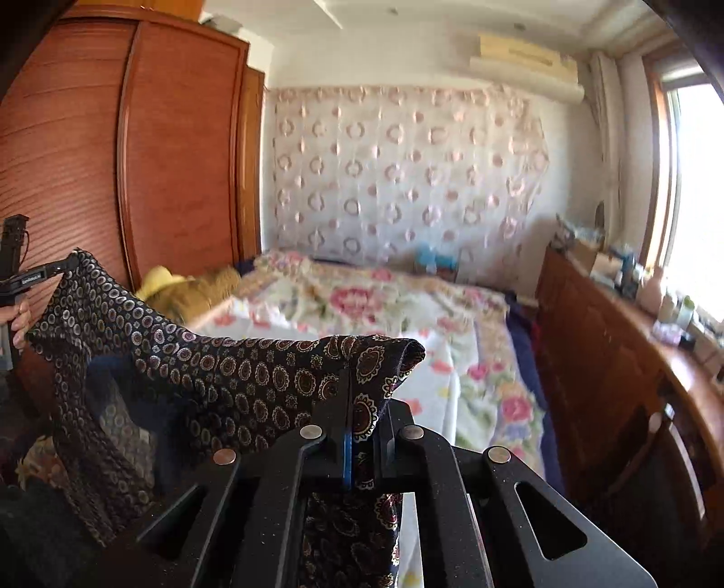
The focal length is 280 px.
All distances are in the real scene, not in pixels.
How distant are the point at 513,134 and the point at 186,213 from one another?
199.4 centimetres

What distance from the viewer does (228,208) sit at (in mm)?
1248

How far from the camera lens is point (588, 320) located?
3.470ft

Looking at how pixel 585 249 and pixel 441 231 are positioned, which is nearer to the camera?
pixel 585 249

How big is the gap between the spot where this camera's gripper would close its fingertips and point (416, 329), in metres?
0.871

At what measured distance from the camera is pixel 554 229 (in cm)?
160.9

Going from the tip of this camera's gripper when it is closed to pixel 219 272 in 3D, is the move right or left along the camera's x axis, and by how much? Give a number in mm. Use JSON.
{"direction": "left", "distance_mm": 304}

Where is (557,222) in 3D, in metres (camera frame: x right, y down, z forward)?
(1.338, -0.592, 1.516)

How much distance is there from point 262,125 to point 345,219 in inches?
43.91

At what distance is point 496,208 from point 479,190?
0.169 m

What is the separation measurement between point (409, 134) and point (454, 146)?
32.2cm

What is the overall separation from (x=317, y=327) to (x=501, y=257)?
4.938ft

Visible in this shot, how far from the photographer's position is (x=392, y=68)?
1445mm

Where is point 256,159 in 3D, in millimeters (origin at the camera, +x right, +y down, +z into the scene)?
(-869, -1232, 1967)

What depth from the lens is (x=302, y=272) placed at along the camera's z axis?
1.376m

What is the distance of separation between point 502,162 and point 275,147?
5.644 ft

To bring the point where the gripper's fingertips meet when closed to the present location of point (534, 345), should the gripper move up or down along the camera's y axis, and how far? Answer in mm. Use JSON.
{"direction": "down", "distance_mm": 118}

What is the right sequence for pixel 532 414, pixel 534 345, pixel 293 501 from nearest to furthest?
pixel 293 501 → pixel 532 414 → pixel 534 345

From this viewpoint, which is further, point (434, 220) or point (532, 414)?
point (434, 220)

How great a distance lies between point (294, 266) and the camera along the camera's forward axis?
1409 millimetres

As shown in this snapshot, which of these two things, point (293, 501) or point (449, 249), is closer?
point (293, 501)

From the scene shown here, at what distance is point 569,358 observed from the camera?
117.6 centimetres

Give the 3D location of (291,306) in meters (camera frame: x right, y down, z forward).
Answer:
(-0.266, -0.007, 1.046)

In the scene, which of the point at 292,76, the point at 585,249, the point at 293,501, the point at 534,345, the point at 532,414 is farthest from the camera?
the point at 292,76

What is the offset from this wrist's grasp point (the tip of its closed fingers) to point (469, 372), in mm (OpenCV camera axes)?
(320, 152, 649)

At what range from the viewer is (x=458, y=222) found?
71.84 inches

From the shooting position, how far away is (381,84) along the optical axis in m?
1.524
